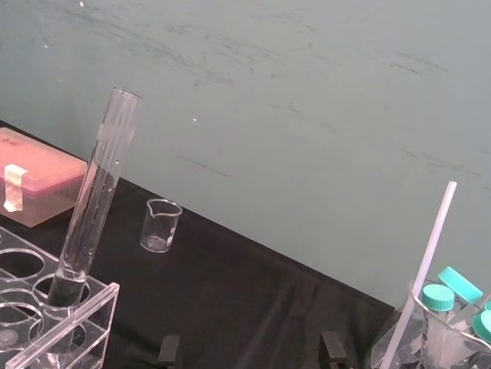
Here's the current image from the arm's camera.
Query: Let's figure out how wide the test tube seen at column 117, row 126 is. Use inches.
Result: about 0.7 in
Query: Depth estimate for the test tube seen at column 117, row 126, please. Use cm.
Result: about 18.7 cm
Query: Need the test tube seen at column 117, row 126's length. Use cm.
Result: about 13.0 cm
